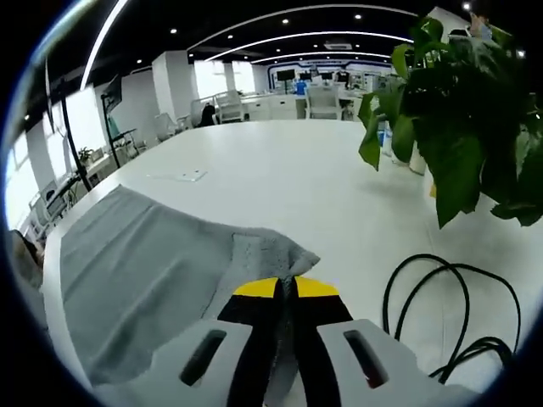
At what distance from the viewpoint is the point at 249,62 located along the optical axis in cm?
535.9

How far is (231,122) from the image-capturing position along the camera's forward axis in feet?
8.657

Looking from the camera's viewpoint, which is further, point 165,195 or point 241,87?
point 241,87

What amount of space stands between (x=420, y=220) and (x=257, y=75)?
23.589 ft

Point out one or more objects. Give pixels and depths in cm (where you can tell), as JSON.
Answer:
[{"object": "potted plant", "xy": [450, 127]}, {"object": "table", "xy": [297, 179], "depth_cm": 33.0}, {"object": "towel", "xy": [143, 272], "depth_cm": 17.6}, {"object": "small white card", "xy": [182, 175], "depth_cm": 41.8}]

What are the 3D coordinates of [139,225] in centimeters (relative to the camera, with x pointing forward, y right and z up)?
(26.0, -26.9, -5.1)

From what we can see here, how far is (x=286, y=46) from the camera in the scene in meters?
4.594

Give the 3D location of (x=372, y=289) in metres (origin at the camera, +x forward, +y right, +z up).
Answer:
(0.145, 0.089, -0.090)

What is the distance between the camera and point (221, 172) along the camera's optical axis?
1.298 feet

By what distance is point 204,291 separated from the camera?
16.1 cm

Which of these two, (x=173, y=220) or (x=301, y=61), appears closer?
(x=173, y=220)

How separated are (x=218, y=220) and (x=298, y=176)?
16.7cm

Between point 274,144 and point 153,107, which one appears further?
point 153,107

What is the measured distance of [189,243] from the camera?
0.719 ft

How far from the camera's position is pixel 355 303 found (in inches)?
5.38

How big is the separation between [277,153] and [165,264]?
1.191ft

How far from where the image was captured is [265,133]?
0.636 m

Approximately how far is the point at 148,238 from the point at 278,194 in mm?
234
